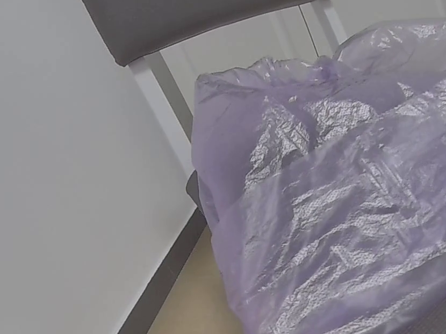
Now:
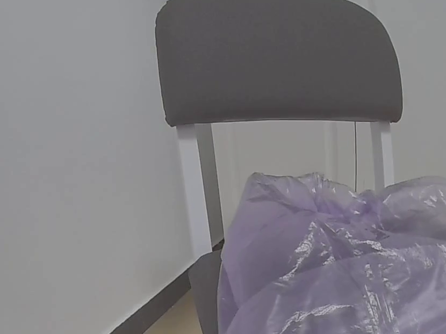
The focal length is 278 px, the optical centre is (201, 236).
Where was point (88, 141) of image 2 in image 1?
[58, 121]
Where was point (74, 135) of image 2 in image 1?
[44, 121]
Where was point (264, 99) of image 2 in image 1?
[199, 11]
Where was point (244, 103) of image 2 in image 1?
[182, 21]
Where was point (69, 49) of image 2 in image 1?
[7, 46]
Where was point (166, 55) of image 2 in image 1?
[95, 6]
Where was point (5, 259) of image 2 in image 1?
[24, 254]
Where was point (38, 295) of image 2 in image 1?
[66, 275]
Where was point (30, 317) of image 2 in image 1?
[66, 298]
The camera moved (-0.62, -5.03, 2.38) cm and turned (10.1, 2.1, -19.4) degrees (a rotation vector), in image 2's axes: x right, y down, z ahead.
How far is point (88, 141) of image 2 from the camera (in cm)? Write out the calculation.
In image 1: (58, 121)
Lens distortion: too large to triangulate
Depth ≈ 66.7 cm
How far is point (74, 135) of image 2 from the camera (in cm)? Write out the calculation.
In image 1: (44, 121)
Lens distortion: too large to triangulate
Depth ≈ 63.0 cm
